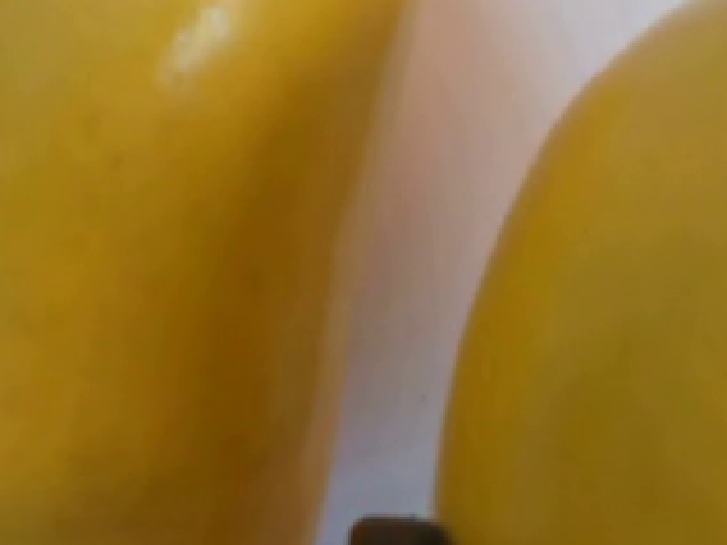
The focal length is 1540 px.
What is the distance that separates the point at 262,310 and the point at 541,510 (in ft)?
0.174

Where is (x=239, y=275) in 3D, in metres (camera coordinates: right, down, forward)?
(-0.011, 0.000, 0.141)

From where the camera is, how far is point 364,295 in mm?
186

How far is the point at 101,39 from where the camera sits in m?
0.128

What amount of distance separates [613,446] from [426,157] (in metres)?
0.089

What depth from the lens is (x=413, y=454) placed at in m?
0.195

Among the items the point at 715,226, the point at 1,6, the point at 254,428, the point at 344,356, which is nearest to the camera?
the point at 715,226

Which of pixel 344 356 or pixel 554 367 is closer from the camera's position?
pixel 554 367

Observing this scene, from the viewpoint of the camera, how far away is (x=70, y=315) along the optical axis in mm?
136

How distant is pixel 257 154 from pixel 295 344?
0.92 inches

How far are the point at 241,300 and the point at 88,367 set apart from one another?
1.5 centimetres

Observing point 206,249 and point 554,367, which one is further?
point 206,249

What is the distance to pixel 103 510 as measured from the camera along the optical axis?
14.4 cm

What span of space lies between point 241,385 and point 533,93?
0.051 m

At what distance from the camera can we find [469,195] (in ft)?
0.589

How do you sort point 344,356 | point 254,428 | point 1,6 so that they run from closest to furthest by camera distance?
point 1,6 < point 254,428 < point 344,356

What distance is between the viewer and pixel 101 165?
0.131 metres

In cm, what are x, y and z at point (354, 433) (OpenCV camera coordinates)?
(-0.1, 2.0, 19.4)

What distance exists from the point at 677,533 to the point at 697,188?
2.0 centimetres

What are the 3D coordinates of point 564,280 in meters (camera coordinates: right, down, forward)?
(0.013, 0.001, 0.100)

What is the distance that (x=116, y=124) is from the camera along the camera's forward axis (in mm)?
130

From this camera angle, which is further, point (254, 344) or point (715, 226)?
point (254, 344)

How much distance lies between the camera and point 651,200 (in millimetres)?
95
